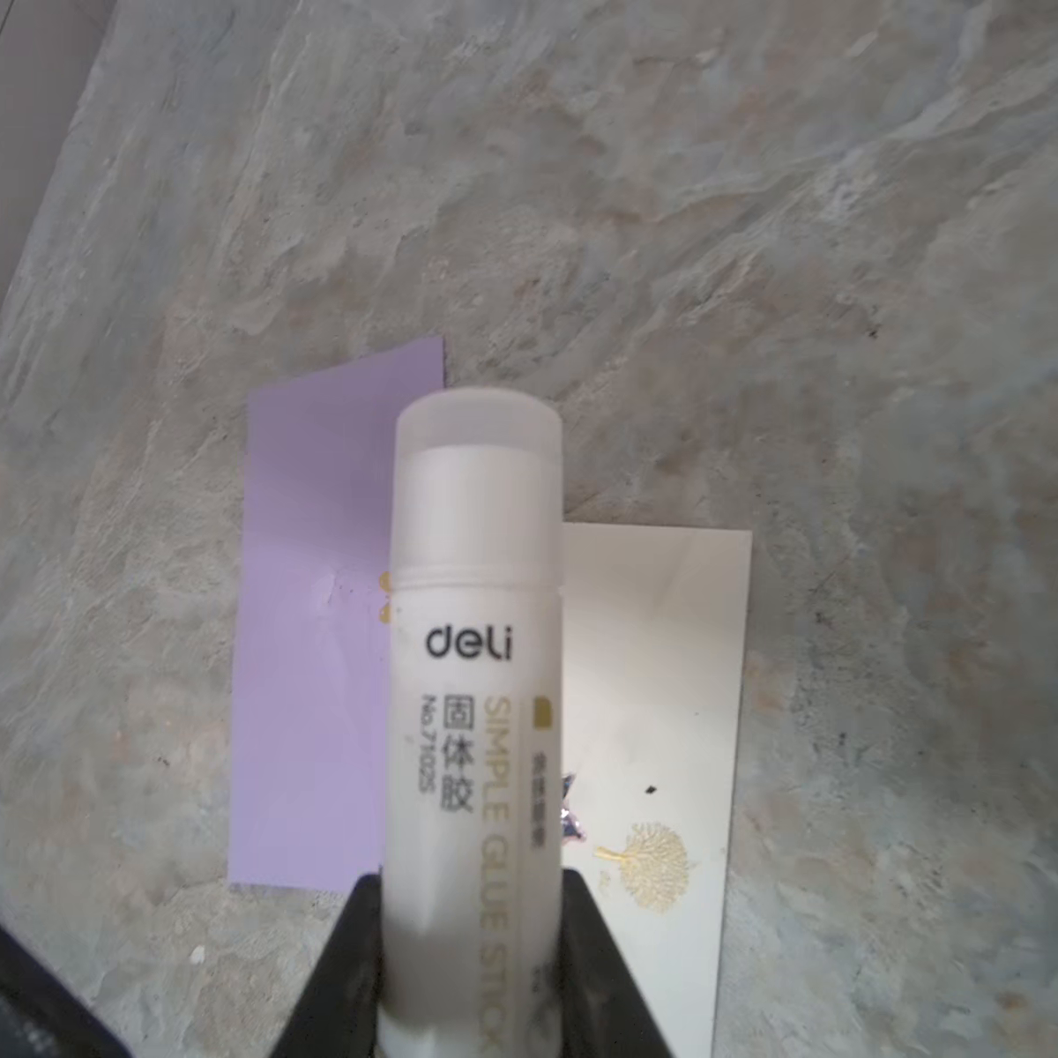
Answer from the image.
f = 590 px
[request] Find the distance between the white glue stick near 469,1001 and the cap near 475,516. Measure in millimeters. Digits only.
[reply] 54
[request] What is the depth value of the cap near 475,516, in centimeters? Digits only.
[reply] 7.8
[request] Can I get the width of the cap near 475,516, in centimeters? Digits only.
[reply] 2.4
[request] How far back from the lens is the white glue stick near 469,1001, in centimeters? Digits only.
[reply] 7.0
